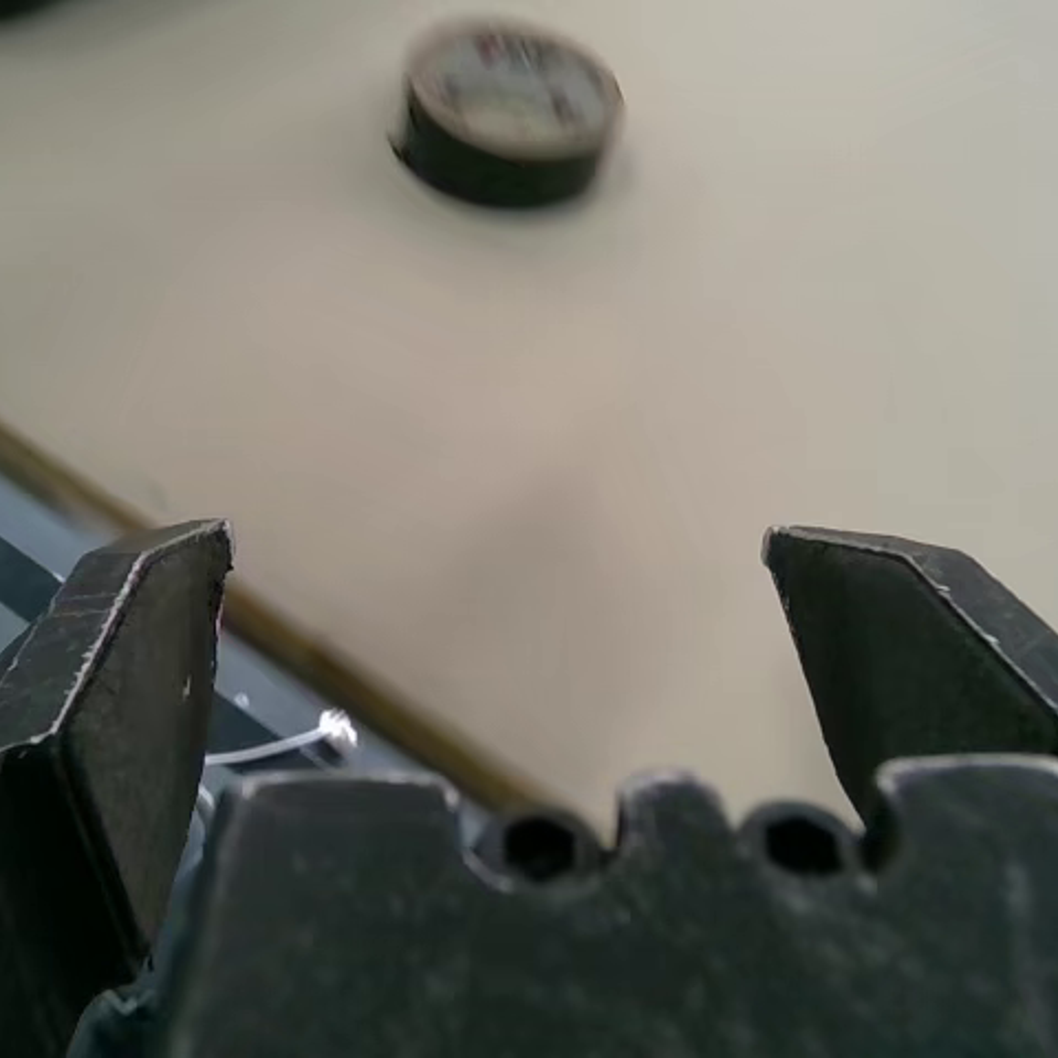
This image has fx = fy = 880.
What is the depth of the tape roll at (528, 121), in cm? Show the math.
Real size: about 5.0 cm
Edges: (403, 90), (610, 142)
Size in the image = sqrt((610 - 403)^2 + (142 - 90)^2) = 213 px
Distance = focal length * real size / size in the image = 880 * 5.0 / 213 = 20.7 cm
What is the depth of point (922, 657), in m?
0.07
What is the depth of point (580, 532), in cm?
15.5
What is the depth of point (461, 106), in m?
0.20
